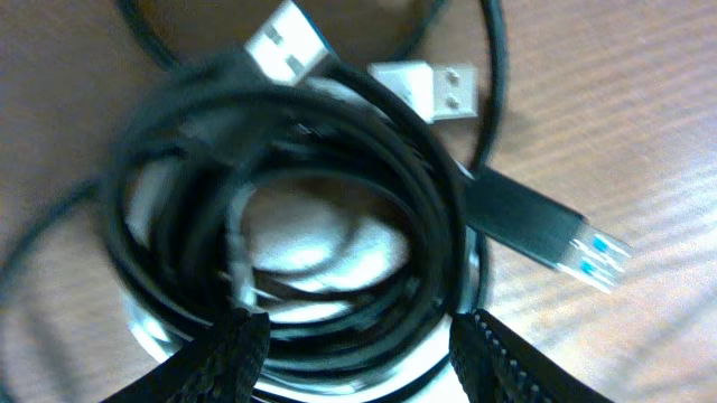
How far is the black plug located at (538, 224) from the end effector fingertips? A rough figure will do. 7 cm
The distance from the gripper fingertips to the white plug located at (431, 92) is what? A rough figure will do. 7 cm
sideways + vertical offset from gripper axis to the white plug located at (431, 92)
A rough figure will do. right: 2 cm / up: 5 cm
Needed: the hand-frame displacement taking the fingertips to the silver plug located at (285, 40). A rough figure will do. left: 2 cm / up: 7 cm / forward: 3 cm
